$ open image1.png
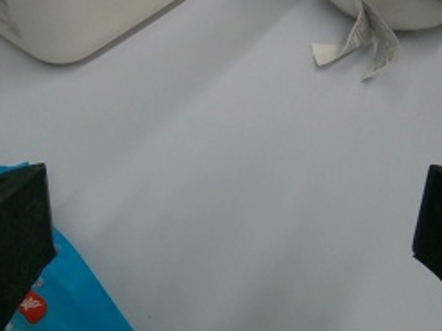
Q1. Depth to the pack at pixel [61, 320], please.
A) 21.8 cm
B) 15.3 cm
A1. B) 15.3 cm

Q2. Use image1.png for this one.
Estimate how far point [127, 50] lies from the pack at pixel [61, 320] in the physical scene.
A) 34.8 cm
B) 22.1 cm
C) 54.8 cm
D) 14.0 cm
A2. B) 22.1 cm

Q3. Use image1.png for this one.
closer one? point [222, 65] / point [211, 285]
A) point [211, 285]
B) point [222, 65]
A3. A) point [211, 285]

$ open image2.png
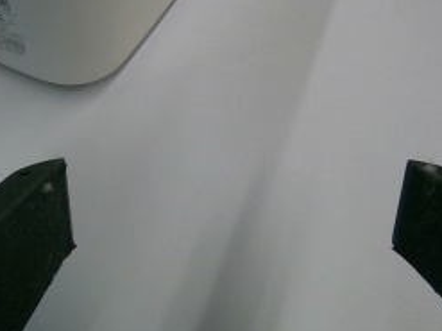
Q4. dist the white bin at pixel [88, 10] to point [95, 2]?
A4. 0.4 cm.

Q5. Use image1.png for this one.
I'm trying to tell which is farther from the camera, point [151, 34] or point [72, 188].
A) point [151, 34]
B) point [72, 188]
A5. A) point [151, 34]

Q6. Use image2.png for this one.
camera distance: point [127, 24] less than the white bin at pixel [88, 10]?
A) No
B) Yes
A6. A) No

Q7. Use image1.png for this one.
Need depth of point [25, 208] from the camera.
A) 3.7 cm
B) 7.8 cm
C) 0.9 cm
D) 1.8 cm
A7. B) 7.8 cm

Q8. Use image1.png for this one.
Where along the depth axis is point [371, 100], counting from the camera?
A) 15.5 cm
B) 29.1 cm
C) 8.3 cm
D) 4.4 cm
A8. B) 29.1 cm

